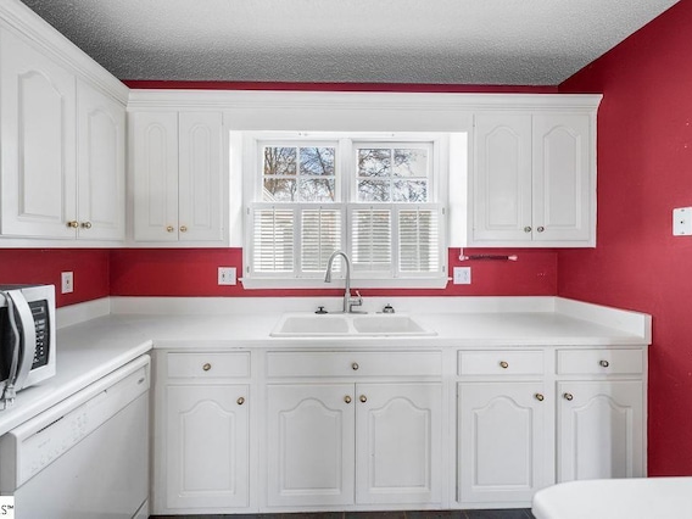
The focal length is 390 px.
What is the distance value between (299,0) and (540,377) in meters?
1.95

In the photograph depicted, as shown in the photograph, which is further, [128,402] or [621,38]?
[621,38]

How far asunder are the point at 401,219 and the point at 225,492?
67.1 inches

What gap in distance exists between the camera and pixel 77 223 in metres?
1.59

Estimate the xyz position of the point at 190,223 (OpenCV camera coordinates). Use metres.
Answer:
(-0.82, -0.19, 2.05)

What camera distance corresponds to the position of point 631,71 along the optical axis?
1.93 metres

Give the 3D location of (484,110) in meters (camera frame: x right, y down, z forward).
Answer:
(0.73, -0.79, 2.12)

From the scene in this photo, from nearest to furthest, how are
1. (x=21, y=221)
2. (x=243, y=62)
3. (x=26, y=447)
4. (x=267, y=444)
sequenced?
(x=26, y=447) < (x=21, y=221) < (x=267, y=444) < (x=243, y=62)

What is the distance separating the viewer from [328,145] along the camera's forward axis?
7.96 feet

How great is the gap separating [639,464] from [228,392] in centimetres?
190

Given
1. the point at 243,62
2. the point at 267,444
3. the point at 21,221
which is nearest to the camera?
the point at 21,221

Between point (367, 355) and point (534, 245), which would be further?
point (534, 245)

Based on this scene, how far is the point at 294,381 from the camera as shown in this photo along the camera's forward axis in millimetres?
1749

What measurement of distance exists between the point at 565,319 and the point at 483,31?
1577 mm

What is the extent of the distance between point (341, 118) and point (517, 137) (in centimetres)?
95

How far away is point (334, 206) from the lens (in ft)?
7.87

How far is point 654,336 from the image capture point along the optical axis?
1.80m

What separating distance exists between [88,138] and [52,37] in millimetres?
401

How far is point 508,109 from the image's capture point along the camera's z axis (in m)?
2.13

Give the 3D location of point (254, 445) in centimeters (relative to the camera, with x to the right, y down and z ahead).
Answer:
(-41, 83, 174)

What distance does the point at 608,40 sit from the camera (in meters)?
2.00

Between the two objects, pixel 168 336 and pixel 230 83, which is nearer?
pixel 168 336

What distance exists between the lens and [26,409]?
101cm
